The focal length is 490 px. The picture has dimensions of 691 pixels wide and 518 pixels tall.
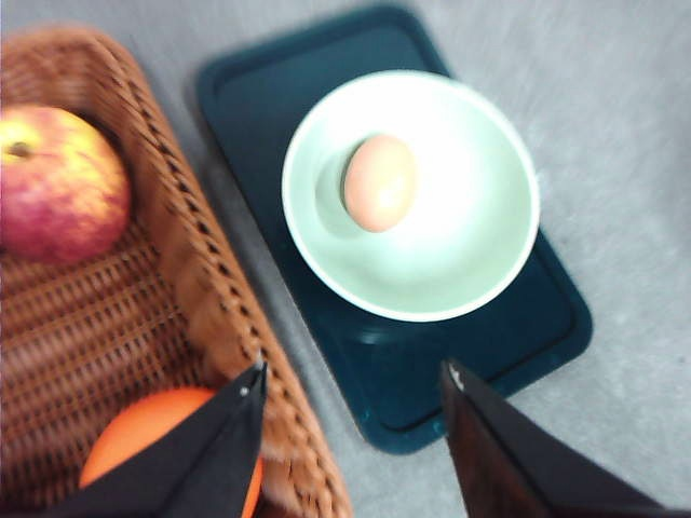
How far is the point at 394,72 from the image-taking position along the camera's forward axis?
1.137 feet

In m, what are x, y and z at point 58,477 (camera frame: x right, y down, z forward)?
(-0.150, 0.110, 0.245)

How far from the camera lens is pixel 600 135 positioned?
363 millimetres

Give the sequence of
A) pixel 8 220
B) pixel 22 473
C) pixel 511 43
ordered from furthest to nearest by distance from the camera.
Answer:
pixel 511 43, pixel 22 473, pixel 8 220

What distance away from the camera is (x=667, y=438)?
1.026 ft

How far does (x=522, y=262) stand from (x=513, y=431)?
18.2cm

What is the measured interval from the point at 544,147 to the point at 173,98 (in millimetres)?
257

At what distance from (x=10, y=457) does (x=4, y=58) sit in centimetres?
19.8

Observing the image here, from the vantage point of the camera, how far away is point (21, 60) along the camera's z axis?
0.800ft

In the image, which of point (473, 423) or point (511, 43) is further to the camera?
point (511, 43)

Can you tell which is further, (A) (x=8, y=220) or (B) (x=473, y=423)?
(A) (x=8, y=220)

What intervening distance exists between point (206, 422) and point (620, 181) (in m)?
0.351

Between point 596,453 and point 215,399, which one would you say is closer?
point 215,399

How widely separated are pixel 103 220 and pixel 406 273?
16.8 centimetres

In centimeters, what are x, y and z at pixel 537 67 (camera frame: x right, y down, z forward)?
(13.3, -14.3, 36.8)

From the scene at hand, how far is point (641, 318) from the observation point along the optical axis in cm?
33.1

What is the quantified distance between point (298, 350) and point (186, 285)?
0.075m

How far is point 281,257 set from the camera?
299mm

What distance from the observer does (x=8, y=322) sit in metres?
0.260

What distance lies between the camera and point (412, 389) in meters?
0.293

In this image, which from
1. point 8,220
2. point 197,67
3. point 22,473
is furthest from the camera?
point 197,67

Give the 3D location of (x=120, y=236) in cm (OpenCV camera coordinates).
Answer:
(-12.7, -1.1, 26.1)

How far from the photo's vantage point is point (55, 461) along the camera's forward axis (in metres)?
0.247
